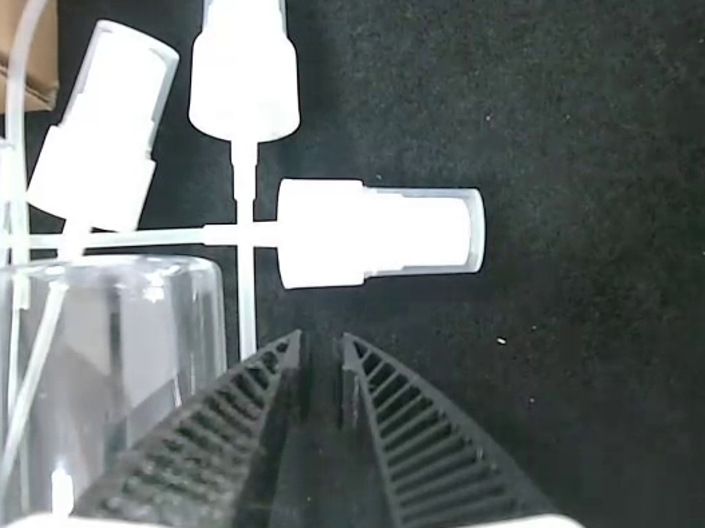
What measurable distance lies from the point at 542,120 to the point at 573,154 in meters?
0.012

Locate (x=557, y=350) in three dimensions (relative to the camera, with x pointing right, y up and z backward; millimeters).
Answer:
(53, -23, -157)

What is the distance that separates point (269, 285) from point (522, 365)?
70 mm

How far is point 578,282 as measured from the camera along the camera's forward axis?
15.7 centimetres

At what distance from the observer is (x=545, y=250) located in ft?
0.518

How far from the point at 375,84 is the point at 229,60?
4.1 cm

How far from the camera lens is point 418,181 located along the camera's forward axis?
15.9cm

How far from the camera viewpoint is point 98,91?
142 mm

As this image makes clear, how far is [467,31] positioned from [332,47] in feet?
0.119

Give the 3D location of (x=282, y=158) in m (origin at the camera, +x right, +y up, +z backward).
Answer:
(-0.019, 0.028, -0.162)

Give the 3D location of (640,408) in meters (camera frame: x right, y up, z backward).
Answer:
(0.074, -0.037, -0.156)

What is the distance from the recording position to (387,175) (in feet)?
0.525

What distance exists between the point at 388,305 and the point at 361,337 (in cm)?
1.1

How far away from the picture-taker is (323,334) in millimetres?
160

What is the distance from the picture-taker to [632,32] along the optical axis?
157 mm

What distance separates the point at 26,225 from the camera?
0.500ft

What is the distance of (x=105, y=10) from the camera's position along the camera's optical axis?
16.2 cm

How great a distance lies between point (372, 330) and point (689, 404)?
0.083 meters
